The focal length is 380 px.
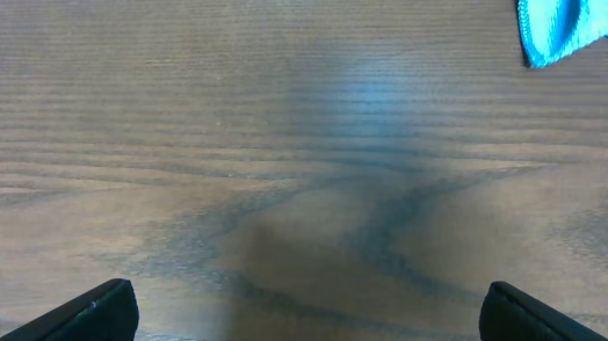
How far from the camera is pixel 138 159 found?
0.202 m

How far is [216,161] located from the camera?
0.657 ft

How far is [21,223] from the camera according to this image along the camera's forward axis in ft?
0.625

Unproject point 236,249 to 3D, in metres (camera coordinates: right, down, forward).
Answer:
(-0.033, 0.038, 0.183)

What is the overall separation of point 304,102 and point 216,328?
0.124 meters

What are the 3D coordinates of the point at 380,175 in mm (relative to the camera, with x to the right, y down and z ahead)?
(39, 3, 195)

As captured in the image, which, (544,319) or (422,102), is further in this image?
(422,102)

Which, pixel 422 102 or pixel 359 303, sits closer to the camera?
pixel 359 303

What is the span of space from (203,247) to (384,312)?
0.091m

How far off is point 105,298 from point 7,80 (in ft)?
0.691

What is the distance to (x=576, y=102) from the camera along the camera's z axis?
0.208 m

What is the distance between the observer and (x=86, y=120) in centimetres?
21.2

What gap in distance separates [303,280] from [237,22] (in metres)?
0.161

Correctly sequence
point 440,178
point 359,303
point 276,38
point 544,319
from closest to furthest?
point 544,319, point 359,303, point 440,178, point 276,38

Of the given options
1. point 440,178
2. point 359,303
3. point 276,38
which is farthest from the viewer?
point 276,38

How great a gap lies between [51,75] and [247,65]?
0.387 feet

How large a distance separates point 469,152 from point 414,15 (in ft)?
0.316

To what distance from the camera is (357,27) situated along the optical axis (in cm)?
23.2

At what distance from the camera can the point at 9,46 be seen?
233mm

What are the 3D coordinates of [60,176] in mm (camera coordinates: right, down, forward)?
(-129, 3, 200)

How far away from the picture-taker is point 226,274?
0.179m

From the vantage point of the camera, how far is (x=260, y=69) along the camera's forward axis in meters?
0.222
